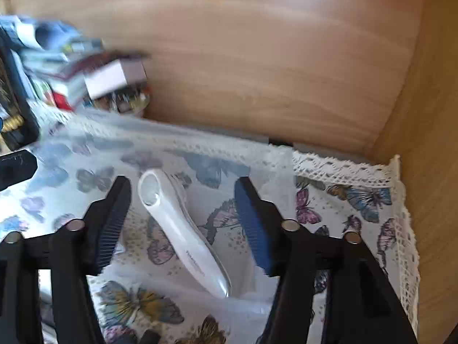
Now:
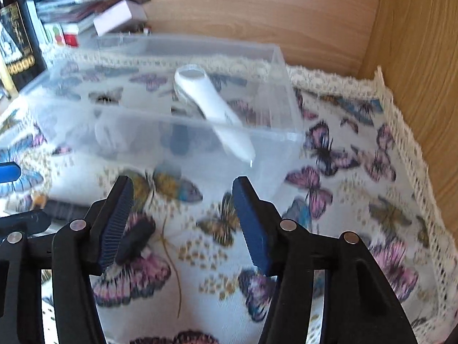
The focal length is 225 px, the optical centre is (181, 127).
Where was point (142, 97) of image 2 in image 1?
[132, 186]
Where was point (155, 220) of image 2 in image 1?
[137, 334]
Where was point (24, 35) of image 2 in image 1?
[9, 93]
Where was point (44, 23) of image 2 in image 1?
[31, 77]
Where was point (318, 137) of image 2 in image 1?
hidden
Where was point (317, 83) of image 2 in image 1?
[327, 172]
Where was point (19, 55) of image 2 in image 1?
[5, 115]
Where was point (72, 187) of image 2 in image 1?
hidden
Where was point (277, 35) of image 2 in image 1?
[290, 107]
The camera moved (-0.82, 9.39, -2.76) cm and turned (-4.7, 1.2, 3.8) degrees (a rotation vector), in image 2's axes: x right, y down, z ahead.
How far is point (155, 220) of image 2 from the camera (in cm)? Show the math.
Same point in image 1: (137, 334)
Lens distortion: too large to triangulate
Depth ~ 16.7 cm
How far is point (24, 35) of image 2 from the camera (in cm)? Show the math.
Same point in image 1: (9, 93)
Lens distortion: too large to triangulate
Depth ~ 27.3 cm
